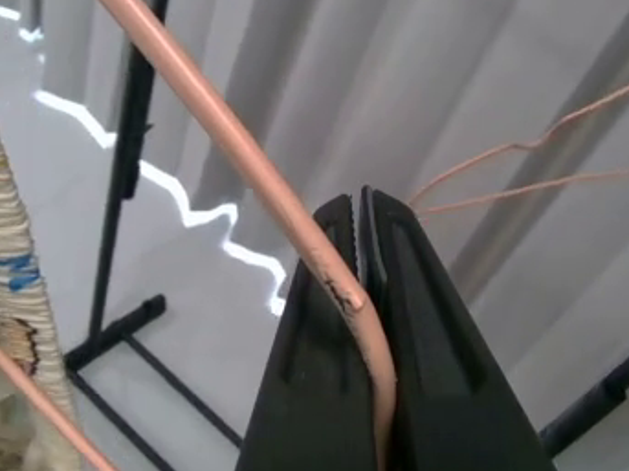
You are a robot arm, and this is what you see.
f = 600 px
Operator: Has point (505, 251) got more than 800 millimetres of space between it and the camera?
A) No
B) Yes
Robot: B) Yes
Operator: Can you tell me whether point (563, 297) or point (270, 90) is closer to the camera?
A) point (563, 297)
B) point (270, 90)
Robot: A) point (563, 297)
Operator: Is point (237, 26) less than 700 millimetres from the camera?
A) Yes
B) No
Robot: B) No
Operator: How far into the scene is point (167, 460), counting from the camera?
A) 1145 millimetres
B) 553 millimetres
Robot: A) 1145 millimetres
